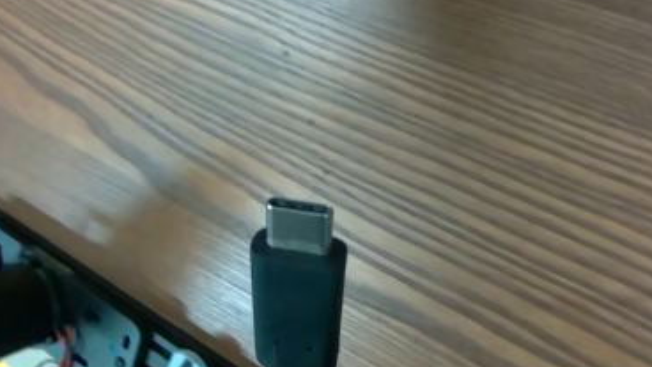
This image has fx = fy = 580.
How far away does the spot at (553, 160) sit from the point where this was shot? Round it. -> 11 inches
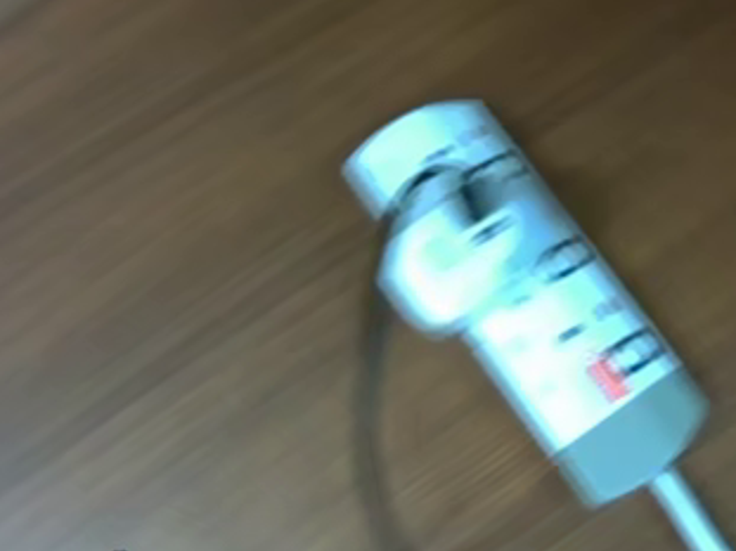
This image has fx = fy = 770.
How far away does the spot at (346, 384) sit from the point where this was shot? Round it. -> 15 inches
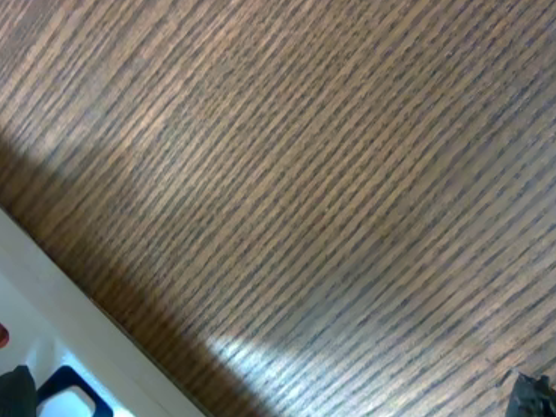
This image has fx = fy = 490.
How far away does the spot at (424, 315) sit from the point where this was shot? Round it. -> 4 inches
